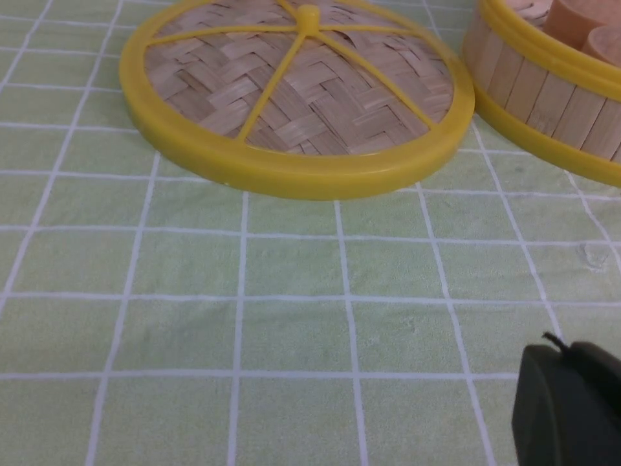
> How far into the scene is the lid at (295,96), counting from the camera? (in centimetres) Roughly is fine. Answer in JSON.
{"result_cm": 33}
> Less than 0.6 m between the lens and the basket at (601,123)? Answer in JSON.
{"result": true}
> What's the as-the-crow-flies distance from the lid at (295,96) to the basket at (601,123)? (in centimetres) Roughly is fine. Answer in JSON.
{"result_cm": 18}
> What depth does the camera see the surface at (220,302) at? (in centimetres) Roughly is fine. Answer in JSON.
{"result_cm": 26}
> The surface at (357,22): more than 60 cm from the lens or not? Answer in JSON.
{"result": false}
